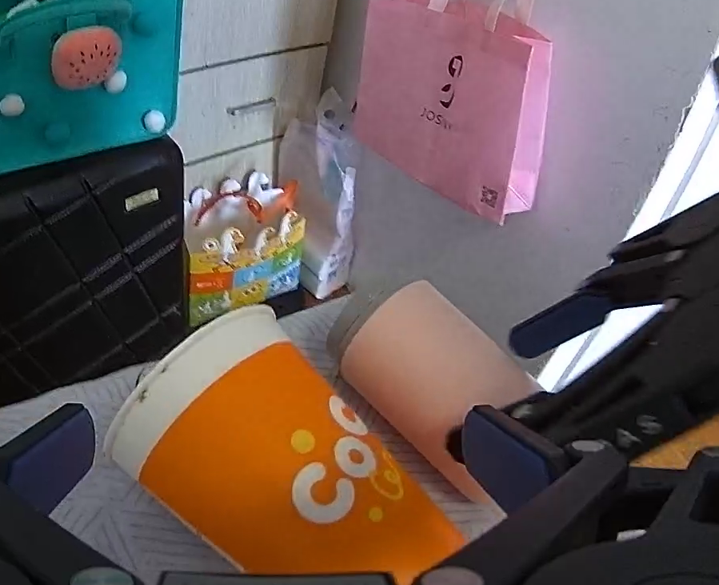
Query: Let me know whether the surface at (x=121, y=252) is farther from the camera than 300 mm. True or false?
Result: True.
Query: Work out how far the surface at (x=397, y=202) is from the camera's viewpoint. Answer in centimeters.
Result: 108.0
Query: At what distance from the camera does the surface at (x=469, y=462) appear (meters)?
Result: 0.144
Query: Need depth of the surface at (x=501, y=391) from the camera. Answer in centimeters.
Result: 24.9
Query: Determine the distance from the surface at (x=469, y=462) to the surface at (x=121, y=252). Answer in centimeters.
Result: 68.0
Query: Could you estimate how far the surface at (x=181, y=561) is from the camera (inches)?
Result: 8.5
